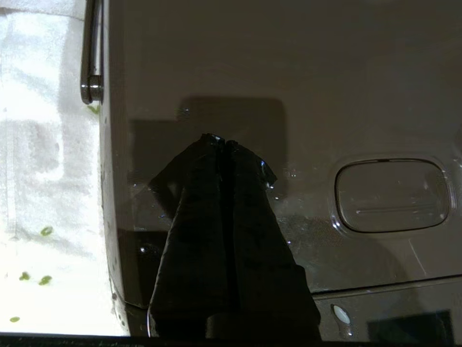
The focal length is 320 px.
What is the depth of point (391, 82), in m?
0.20
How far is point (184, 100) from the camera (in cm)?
17.7
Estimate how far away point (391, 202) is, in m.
0.19
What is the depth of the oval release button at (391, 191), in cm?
19.6
